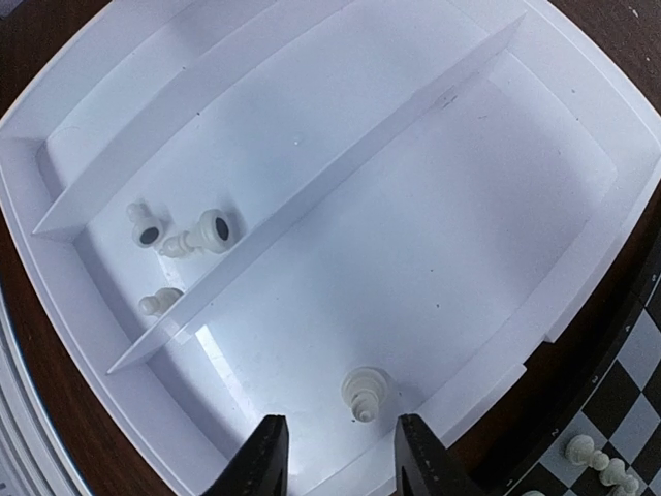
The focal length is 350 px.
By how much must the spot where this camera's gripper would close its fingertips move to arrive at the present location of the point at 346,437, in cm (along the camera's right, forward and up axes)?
(0.3, 4.9, -3.2)

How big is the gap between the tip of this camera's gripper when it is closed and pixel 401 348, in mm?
61

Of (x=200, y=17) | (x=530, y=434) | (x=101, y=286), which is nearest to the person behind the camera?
(x=530, y=434)

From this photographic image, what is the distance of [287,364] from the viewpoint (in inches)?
5.78

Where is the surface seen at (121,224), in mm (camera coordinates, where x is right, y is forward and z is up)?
(-110, 157, 11)

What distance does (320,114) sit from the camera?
161 millimetres

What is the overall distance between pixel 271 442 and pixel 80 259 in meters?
0.150

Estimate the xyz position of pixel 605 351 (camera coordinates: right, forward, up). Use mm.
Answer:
(131, 130, -52)

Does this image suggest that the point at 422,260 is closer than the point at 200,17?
Yes

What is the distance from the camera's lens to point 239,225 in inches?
6.12

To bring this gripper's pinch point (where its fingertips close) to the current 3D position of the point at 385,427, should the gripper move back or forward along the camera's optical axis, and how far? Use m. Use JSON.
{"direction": "forward", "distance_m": 0.049}

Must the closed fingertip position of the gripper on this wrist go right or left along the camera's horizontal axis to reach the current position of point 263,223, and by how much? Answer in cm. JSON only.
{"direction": "left", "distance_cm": 2.8}

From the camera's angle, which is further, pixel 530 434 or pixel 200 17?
pixel 200 17

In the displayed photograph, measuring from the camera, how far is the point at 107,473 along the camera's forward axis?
0.471 ft

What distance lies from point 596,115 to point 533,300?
10.8cm

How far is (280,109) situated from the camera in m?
0.162

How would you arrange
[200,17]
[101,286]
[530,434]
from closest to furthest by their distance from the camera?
1. [530,434]
2. [101,286]
3. [200,17]

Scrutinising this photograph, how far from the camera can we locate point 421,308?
148 mm

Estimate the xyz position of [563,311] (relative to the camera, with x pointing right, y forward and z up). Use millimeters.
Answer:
(84, 109, -24)

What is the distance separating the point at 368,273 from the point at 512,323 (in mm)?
69

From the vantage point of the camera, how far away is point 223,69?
0.151 meters

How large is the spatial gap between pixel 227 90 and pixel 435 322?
0.501 ft

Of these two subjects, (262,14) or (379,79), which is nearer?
(262,14)

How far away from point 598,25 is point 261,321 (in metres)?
0.298

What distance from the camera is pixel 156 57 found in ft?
0.559

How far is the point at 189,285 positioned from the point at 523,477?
181mm

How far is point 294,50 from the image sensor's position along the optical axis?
0.167 metres
